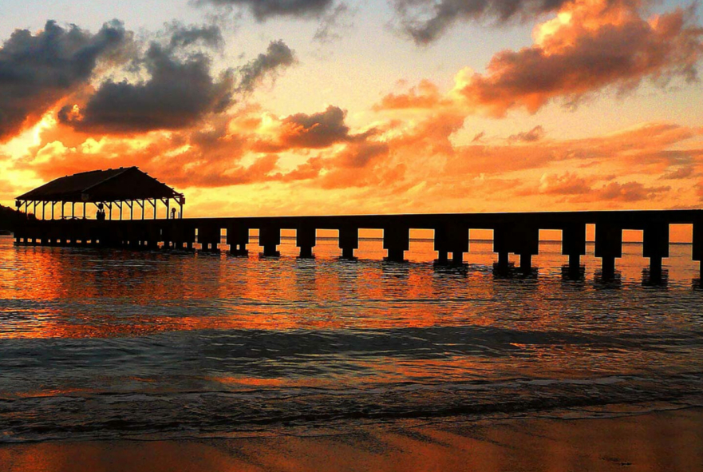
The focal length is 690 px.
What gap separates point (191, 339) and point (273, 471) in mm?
5251

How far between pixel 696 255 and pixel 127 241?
169 feet

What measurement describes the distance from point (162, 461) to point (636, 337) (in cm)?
714

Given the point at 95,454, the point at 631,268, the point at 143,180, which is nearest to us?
the point at 95,454

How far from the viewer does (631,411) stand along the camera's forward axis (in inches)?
199

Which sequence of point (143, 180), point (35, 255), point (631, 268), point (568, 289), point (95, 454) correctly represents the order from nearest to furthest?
point (95, 454) < point (568, 289) < point (631, 268) < point (35, 255) < point (143, 180)

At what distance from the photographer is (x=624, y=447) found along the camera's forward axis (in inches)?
161

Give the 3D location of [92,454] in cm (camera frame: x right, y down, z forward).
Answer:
(-142, 120, 377)

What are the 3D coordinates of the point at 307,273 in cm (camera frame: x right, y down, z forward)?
(-147, 125, 2314)

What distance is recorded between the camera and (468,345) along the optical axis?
27.0 ft

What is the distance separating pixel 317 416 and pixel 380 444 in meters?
0.79

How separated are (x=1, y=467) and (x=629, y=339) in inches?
298

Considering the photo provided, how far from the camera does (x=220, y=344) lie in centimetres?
813

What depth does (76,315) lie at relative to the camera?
36.2 ft

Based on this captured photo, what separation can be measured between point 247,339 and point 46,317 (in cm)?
403

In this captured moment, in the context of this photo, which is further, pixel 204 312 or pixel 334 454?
pixel 204 312

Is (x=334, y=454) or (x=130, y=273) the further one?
(x=130, y=273)

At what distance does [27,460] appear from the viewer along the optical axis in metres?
3.65

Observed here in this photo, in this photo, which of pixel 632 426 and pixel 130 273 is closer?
pixel 632 426

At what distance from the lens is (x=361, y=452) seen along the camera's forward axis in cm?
391

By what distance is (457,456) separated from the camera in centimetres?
387

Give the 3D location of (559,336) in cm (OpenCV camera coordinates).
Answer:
(269, 130, 909)

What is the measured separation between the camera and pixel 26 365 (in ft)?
21.7
